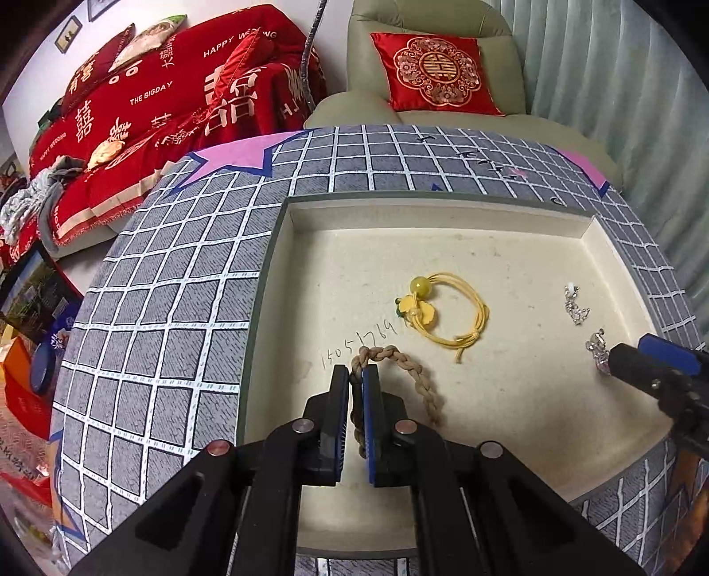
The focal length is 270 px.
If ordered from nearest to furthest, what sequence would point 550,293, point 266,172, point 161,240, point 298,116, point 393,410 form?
point 393,410
point 550,293
point 161,240
point 266,172
point 298,116

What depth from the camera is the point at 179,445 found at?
12.3 cm

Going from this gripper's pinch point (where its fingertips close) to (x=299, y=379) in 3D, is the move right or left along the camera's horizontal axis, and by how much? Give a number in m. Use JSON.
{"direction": "left", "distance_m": 0.032}

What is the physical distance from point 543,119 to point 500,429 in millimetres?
1163

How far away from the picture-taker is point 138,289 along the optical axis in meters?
0.19

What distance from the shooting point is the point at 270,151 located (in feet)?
1.04

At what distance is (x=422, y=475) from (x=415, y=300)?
11.5cm

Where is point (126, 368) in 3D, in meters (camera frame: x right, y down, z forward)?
(-0.176, 0.050, 0.148)

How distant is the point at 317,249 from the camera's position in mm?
200

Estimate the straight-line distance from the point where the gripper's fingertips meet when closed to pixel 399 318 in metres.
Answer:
0.05

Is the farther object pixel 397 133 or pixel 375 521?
pixel 397 133

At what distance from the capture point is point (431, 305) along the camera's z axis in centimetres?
16.0

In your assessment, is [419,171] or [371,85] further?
[371,85]

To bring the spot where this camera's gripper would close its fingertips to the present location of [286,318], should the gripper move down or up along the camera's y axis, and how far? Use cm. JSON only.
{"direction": "up", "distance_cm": 2.5}

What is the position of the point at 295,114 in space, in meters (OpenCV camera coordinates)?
(-0.178, -0.540, 0.634)

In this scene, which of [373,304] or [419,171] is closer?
[373,304]

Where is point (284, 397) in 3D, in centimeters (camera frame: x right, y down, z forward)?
(-3.9, 5.1, 13.8)

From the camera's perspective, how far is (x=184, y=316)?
17.3 cm

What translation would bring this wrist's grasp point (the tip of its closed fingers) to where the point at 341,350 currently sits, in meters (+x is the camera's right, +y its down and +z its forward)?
(-0.009, -0.007, 0.024)

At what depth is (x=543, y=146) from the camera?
35.1 centimetres

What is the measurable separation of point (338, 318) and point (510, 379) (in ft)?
0.36

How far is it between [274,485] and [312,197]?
0.19 metres

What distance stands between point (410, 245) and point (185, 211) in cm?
24.8

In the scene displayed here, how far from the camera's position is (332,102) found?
1.922ft

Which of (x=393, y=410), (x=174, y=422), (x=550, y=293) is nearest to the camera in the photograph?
(x=393, y=410)

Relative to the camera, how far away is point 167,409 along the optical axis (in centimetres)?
13.5

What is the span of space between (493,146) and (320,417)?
0.42 metres
